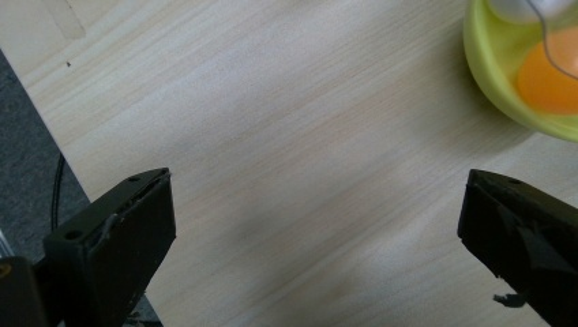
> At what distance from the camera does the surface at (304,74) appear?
0.132 meters
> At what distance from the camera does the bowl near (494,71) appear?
0.105 meters
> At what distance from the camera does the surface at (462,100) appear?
0.131 meters
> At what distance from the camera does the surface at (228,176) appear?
0.130 meters
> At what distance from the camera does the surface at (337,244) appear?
0.129 meters
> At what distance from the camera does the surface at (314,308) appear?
0.128 meters
